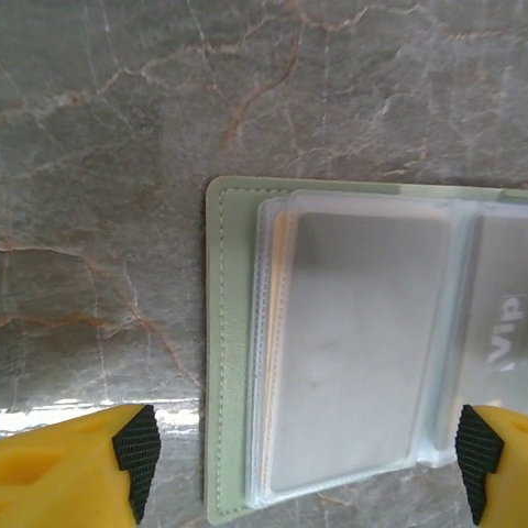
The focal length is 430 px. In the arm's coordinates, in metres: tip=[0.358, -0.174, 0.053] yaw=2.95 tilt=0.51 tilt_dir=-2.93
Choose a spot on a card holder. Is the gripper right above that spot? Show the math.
Card holder: pixel (222, 330)
Spot straight below the gripper: (247, 355)
Error right in the picture: about -0.007 m
Error up in the picture: about 0.009 m
Picture right, in the arm's axes = (cos(yaw), sin(yaw)) = (cos(2.95), sin(2.95)) = (-0.982, 0.190)
Picture up, in the arm's axes = (-sin(yaw), cos(yaw)) = (-0.190, -0.982)
Move = error right * picture right + error up * picture up = -0.007 * (-0.982, 0.190) + 0.009 * (-0.190, -0.982) = (0.005, -0.010) m
New position = tip + move = (0.358, -0.174) + (0.005, -0.010) = (0.363, -0.184) m
Length of the move = sqrt(0.005^2 + (-0.010)^2) = 0.011 m
Lined up (within 0.02 m)? 0.011 < 0.02, so yes
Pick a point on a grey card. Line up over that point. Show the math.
Grey card: pixel (356, 330)
Spot straight below the gripper: (247, 355)
Error right in the picture: about 0.034 m
Error up in the picture: about 0.003 m
Picture right, in the arm's axes = (cos(yaw), sin(yaw)) = (cos(2.95), sin(2.95)) = (-0.982, 0.190)
Picture up, in the arm's axes = (-sin(yaw), cos(yaw)) = (-0.190, -0.982)
Move = error right * picture right + error up * picture up = 0.034 * (-0.982, 0.190) + 0.003 * (-0.190, -0.982) = (-0.034, 0.004) m
New position = tip + move = (0.358, -0.174) + (-0.034, 0.004) = (0.324, -0.170) m
Length of the move = sqrt((-0.034)^2 + 0.004^2) = 0.034 m
Lined up to begin with (within 0.02 m)? 0.034 >= 0.02, so no
